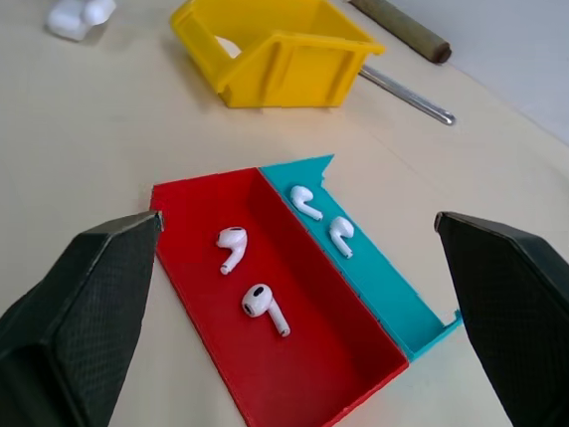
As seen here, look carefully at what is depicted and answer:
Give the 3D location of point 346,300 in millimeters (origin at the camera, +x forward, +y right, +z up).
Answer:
(220, 34, -48)

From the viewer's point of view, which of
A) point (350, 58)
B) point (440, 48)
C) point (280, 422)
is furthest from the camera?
point (440, 48)

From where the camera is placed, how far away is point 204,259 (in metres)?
0.236

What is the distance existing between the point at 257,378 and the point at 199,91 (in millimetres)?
262

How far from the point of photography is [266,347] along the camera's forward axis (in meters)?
0.212

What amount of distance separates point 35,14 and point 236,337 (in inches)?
13.65

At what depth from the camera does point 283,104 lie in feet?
1.247

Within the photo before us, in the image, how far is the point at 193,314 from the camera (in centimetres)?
21.0

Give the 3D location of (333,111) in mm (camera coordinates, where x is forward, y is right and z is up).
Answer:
(423, 52, 109)

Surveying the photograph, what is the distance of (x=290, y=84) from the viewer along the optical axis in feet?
1.197

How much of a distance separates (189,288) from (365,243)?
0.137m

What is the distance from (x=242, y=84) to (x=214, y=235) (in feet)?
0.501

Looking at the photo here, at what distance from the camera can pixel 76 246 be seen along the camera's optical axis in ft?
0.226

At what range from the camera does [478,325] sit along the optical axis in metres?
0.080

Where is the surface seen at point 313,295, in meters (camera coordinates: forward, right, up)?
(0.239, 0.017, -0.049)

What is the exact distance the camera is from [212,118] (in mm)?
338

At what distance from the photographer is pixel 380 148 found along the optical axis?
16.01 inches

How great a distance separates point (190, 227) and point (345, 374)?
4.98 inches

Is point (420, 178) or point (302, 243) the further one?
point (420, 178)

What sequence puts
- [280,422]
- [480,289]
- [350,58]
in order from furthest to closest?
[350,58]
[280,422]
[480,289]

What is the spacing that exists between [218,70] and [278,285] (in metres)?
0.194

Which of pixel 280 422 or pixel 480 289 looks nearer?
pixel 480 289
